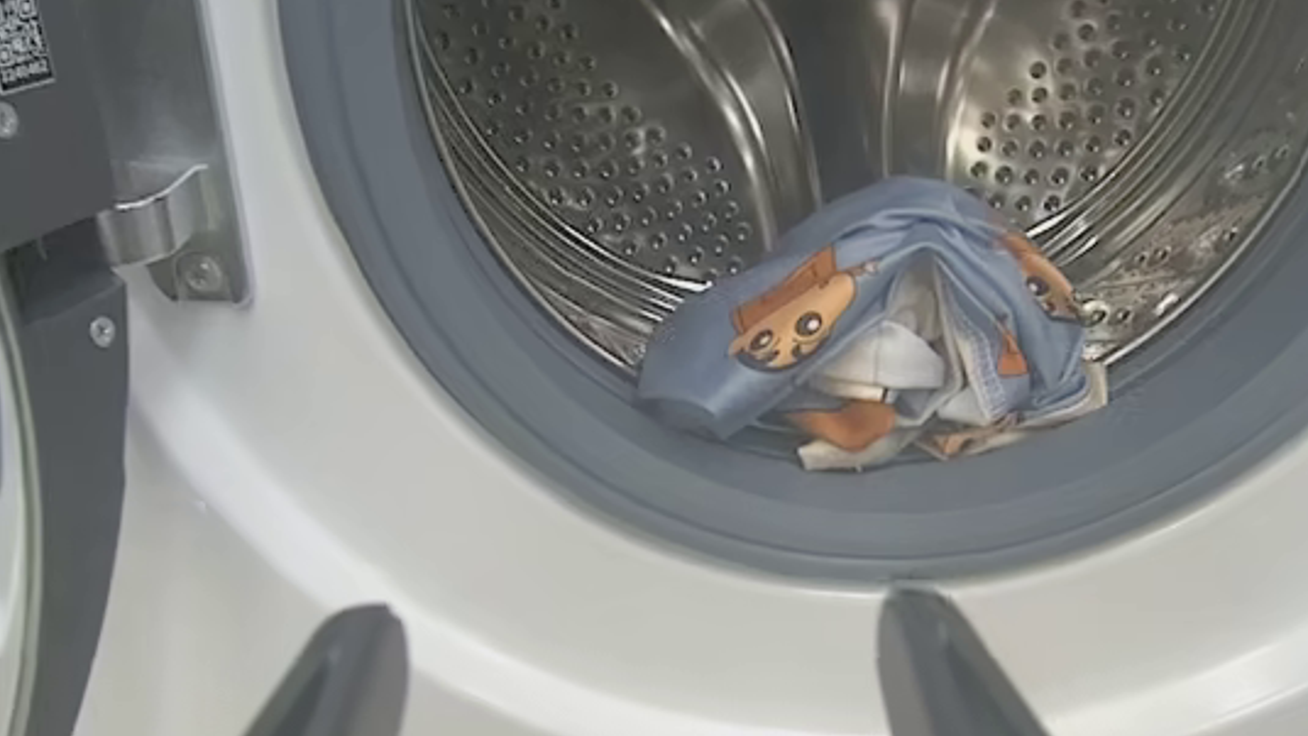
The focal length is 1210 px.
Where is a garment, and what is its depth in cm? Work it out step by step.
Location: (886, 341)
Endpoints: (661, 418), (1054, 270)
Span in pixels = √((1054 - 661)² + (418 - 270)²) = 420 px
True span ≈ 14.6 cm
Depth = focal length · true span / span in pixels = 1210 · 14.6 / 420 = 42.1 cm
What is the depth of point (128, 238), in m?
0.310
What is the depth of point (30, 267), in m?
0.284
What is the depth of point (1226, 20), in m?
0.646
